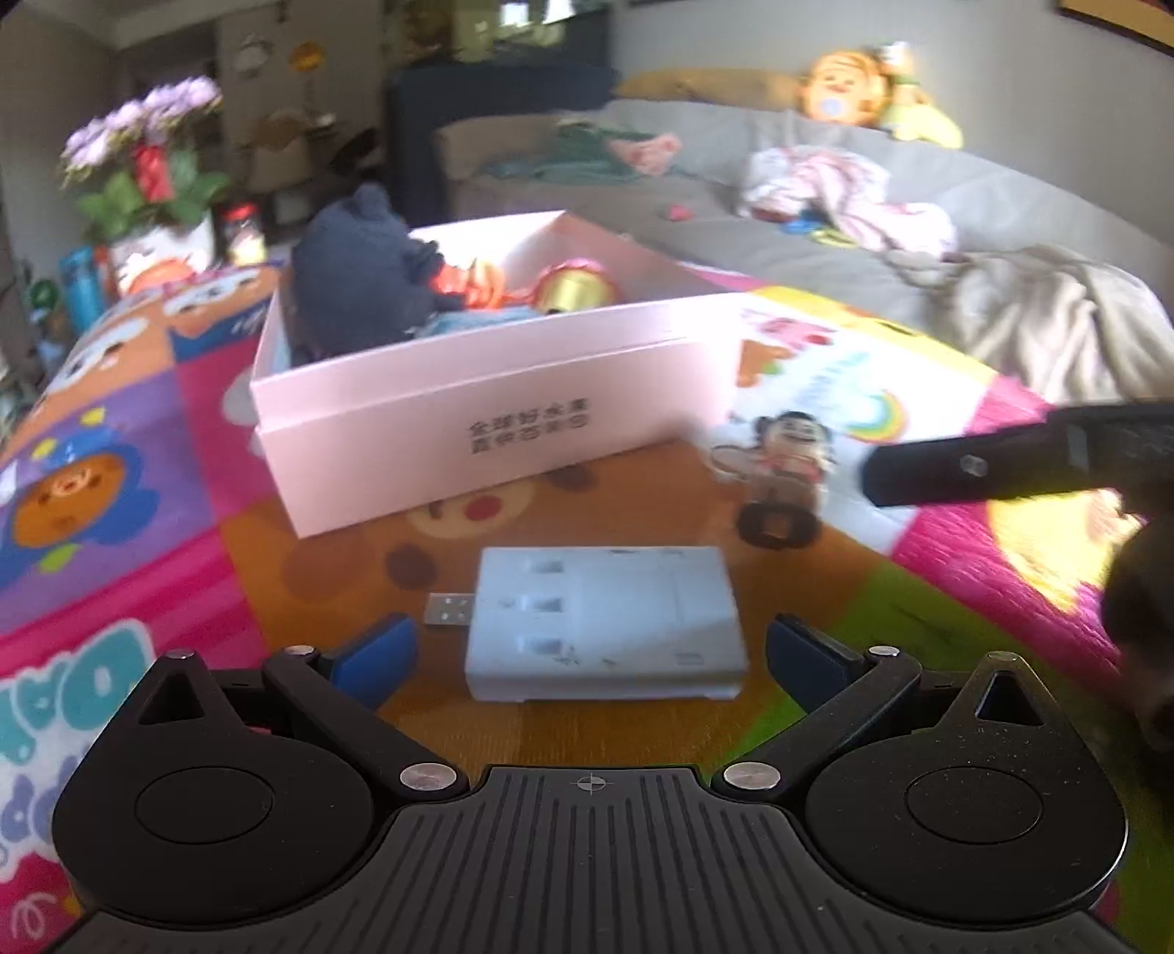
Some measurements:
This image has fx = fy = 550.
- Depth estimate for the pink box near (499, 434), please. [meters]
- 0.206m
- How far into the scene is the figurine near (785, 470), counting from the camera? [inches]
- 7.5in
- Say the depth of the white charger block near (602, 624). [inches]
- 5.7in
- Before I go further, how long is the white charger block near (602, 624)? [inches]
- 3.0in
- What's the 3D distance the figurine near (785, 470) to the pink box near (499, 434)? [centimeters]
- 10.7cm
